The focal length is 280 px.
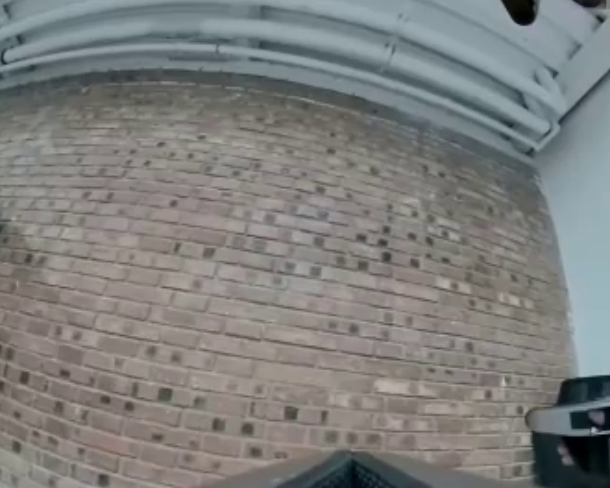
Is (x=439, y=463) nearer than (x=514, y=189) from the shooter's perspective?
Yes

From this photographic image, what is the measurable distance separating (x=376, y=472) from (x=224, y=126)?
4.651 feet

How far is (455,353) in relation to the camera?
2.819 feet

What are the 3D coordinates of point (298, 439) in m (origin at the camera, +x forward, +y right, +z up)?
(0.681, -0.035, -0.558)

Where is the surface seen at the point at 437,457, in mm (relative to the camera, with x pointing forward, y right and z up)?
(664, 425, -684)

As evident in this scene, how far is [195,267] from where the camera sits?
93.0 cm

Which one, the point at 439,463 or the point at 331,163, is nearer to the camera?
the point at 439,463

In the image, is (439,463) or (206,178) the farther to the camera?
(206,178)

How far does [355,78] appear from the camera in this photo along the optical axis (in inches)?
58.07

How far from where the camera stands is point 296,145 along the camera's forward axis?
127.1cm

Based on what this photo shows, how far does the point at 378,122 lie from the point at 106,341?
4.969 feet

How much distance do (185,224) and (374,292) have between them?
71.4cm

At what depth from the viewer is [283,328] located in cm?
85.2

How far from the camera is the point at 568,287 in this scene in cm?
110.6

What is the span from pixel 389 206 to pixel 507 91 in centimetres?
116.8

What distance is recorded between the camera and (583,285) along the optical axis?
1.03m

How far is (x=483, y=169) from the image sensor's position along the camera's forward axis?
1.42 m

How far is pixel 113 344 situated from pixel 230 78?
140.8cm

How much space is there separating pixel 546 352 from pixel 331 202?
115.7 cm

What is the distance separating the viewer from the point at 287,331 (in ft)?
2.78

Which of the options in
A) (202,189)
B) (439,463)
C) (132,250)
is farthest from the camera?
(202,189)

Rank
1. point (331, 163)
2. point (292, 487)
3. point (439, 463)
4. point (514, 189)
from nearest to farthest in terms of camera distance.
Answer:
point (292, 487), point (439, 463), point (331, 163), point (514, 189)

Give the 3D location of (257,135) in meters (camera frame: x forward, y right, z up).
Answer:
(1.275, -0.211, 0.483)
